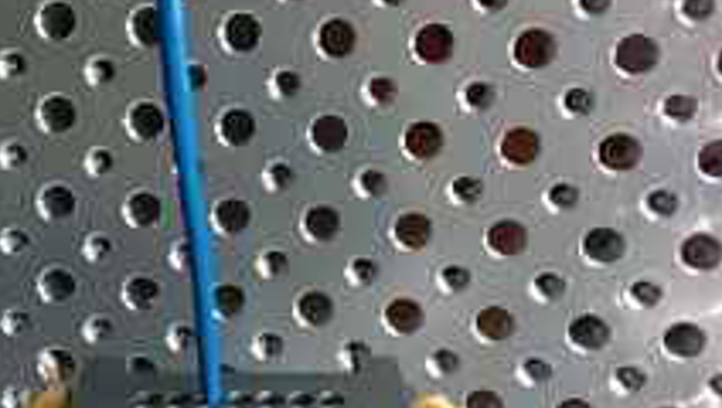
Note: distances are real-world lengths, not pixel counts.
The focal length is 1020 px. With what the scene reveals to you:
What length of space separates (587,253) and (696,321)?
1.08 inches

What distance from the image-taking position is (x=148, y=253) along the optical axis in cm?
22.9

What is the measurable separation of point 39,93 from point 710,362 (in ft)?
0.520

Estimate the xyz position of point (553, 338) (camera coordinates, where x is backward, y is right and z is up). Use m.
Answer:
(-0.234, 0.042, -0.030)

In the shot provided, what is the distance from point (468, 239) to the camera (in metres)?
0.229

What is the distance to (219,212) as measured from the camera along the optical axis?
0.231 m

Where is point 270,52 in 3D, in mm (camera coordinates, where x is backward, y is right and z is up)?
(-219, -19, 32)

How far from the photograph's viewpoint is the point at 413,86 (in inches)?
8.71

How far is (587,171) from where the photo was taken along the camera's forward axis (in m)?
0.225

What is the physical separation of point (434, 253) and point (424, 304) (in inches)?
0.47

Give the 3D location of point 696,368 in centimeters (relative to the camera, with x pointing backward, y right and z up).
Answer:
(-23.5, 7.3, -3.7)

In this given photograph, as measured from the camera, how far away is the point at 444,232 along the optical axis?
22.8 centimetres

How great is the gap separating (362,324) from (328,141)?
4.2 cm

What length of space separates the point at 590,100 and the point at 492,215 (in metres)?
0.031

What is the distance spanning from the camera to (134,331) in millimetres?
233

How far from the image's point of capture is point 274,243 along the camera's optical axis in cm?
22.9

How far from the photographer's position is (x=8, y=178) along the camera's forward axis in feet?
0.738
